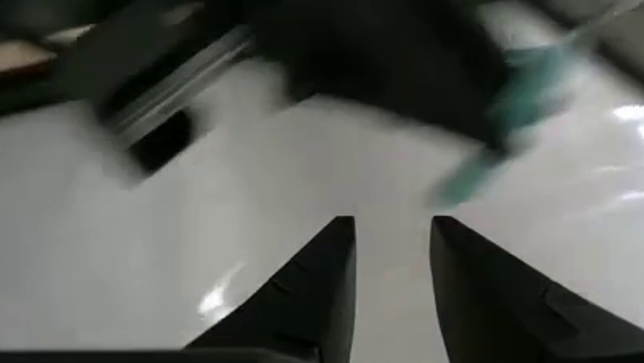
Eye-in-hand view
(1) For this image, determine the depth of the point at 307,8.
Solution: 14.6 centimeters, roughly.
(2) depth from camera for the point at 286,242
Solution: Depth: 40.3 centimeters.
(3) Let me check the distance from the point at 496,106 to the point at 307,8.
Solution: Straight line: 6.3 centimeters.
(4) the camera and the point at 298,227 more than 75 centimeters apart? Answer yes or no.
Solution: No.
